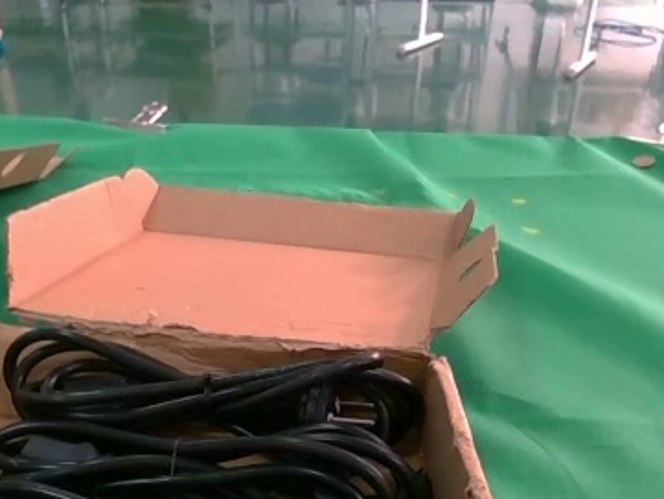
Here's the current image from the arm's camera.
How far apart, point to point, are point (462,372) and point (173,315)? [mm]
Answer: 163mm
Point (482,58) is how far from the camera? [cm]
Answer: 354.1cm
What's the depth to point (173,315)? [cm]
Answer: 39.7cm
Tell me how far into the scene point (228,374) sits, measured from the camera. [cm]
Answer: 32.5cm
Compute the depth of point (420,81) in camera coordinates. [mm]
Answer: 3259mm
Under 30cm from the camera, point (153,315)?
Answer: no
